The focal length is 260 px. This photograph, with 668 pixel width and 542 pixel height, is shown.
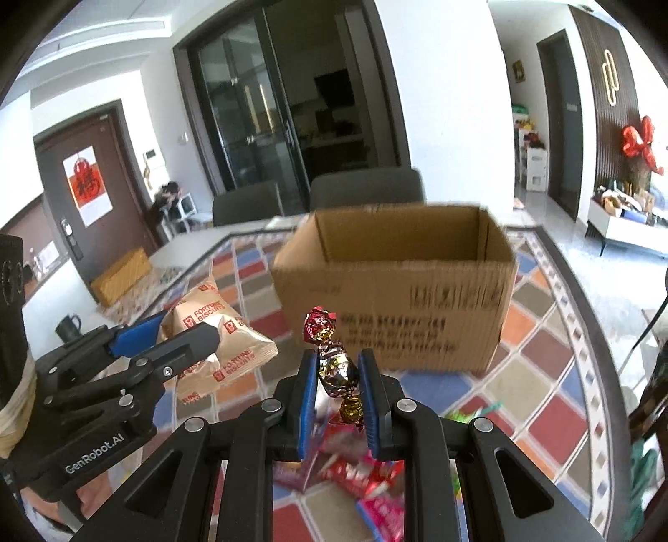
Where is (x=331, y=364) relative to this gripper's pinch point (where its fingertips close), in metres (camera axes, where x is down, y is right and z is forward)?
(-0.005, -0.004, -0.028)

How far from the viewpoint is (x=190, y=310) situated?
0.416ft

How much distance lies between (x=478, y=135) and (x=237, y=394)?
4.783 feet

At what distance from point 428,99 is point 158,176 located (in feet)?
7.351

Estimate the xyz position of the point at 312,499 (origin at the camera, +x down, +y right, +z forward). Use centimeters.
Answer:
(20.4, -2.5, 18.5)

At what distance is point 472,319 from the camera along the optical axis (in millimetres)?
206

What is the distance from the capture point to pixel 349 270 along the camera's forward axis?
21.2cm

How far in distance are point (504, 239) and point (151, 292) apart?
2.788 feet

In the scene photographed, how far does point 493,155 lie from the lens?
41.45 inches

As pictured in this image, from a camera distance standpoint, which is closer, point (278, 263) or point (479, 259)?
point (278, 263)

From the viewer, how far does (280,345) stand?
36.9 centimetres

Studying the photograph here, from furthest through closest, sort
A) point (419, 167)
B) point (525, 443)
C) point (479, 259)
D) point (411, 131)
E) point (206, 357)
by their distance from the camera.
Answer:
point (419, 167)
point (411, 131)
point (479, 259)
point (525, 443)
point (206, 357)

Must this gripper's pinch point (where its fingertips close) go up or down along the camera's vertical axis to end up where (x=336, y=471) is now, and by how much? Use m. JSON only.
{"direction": "down", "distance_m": 0.132}

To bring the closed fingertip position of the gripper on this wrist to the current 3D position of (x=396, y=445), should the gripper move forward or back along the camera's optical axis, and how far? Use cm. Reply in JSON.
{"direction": "back", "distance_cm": 6.8}

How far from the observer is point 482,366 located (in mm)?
244

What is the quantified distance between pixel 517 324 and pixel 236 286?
533 mm

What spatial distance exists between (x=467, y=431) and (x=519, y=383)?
0.811 ft

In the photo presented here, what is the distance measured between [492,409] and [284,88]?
1.840 metres

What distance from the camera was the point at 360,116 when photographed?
1.397 meters

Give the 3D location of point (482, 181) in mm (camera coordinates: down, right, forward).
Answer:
(-580, 797, 1168)

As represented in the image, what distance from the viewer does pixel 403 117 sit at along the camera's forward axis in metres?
1.100

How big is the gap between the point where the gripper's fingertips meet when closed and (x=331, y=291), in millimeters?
108

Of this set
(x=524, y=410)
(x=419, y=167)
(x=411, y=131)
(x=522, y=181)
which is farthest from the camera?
(x=522, y=181)

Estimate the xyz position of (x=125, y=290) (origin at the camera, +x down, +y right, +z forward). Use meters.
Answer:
(0.011, -0.781, 0.710)

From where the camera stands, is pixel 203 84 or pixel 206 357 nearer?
pixel 206 357

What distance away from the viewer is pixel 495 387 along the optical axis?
235 millimetres

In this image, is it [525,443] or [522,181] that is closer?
[525,443]
